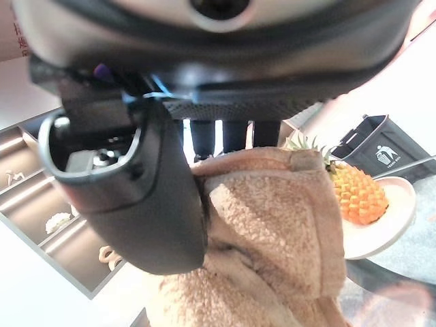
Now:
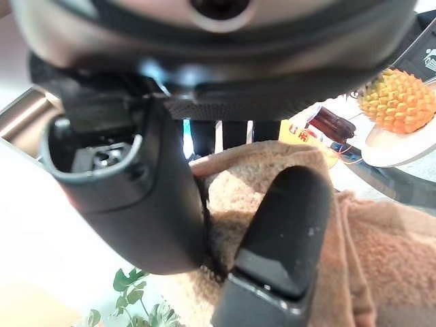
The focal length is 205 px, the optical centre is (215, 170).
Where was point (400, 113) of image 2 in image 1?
[353, 205]
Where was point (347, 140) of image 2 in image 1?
hidden
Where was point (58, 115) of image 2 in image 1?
on the gripper
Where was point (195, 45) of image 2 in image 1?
on the gripper
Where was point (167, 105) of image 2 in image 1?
on the gripper
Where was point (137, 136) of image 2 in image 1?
moved
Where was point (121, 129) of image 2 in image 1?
on the gripper
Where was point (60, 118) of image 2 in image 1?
on the gripper
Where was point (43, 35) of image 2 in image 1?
on the gripper
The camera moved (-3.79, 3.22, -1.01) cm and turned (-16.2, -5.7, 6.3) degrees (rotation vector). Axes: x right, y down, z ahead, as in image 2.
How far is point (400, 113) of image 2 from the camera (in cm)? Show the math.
In image 1: (353, 205)
Lens distortion: small
Corrected for the turn = (353, 205) rotated by (16.2, 5.7, -6.3) degrees = (385, 129)
Shift in y = 129 − 113 = 16 px
Pixels from centre = 129 − 170 = -41 px
Depth = (focal length × move down − pixels from centre × move ahead) ÷ shift = (205 × 3.22 − (-41) × (-1.01)) ÷ 16 = (660.1 − 41.41) ÷ 16 = 618.69 ÷ 16 = 38.7 cm
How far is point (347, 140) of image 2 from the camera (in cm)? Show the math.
In image 1: hidden, so can't triangulate
Depth by eye ≈ 59.8 cm
